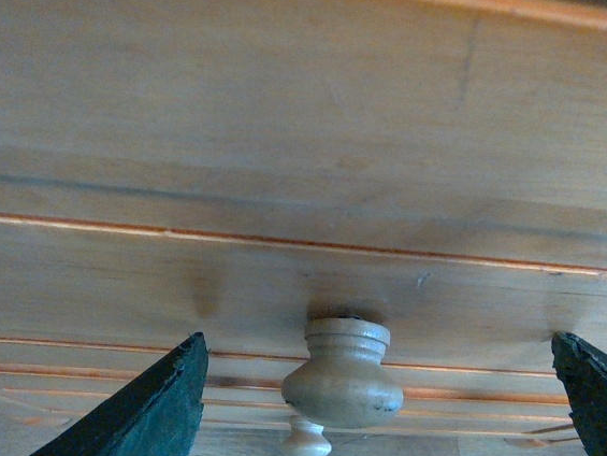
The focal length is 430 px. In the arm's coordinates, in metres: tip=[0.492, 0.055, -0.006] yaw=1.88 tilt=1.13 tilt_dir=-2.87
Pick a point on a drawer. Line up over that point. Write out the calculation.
Drawer: at (318, 274)
Going straight down, the gripper lands at: (374, 344)
Offset right in the picture ≈ -0.015 m
Offset up in the picture ≈ -0.001 m
Picture right, in the arm's axes = (cos(yaw), sin(yaw)) = (cos(1.88), sin(1.88)) = (-0.304, 0.953)
Picture up, in the arm's axes = (-sin(yaw), cos(yaw)) = (-0.953, -0.304)
Move = offset right · picture right + offset up · picture up = -0.015 · (-0.304, 0.953) + (-0.001) · (-0.953, -0.304) = (0.006, -0.014) m
New position = tip + move = (0.492, 0.055) + (0.006, -0.014) = (0.498, 0.041) m
Length of the move = √(0.006² + (-0.014)²) = 0.015 m
Lined up to begin with (within 0.02 m)? 0.015 < 0.02, so yes
